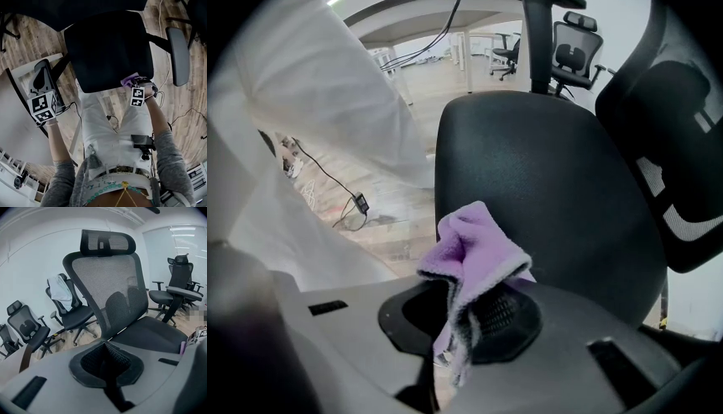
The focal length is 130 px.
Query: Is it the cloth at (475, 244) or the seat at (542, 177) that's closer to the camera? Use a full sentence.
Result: Comparing the cloth at (475, 244) and the seat at (542, 177), the smaller distance from the camera belongs to the cloth.
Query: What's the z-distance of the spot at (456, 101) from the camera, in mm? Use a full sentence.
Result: From where the picture was taken, the spot at (456, 101) is about 217 millimetres away.
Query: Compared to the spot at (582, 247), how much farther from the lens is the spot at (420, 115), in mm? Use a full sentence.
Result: Behind the spot at (582, 247), at a greater camera distance, sits the spot at (420, 115), by 917 millimetres.
